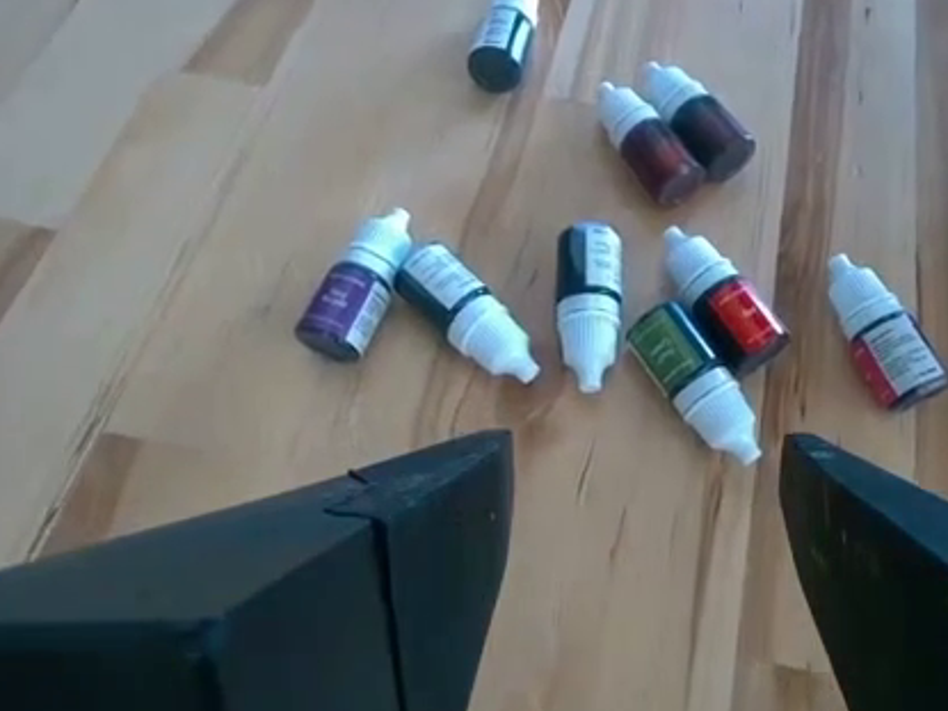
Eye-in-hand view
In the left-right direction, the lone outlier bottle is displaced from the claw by four centimetres left.
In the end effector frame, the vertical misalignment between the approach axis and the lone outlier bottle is six centimetres up.
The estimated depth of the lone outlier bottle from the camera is twenty-five centimetres.
